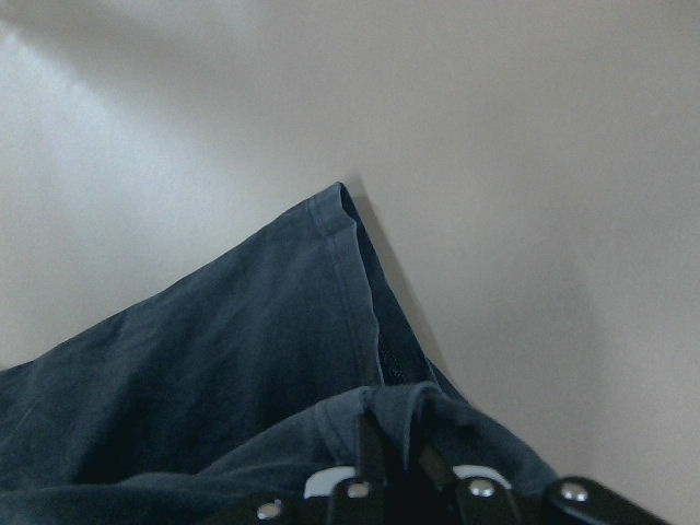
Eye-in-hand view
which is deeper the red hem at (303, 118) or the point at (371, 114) I can't find the red hem in this picture.
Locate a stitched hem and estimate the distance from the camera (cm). (356, 273), 26.1 cm
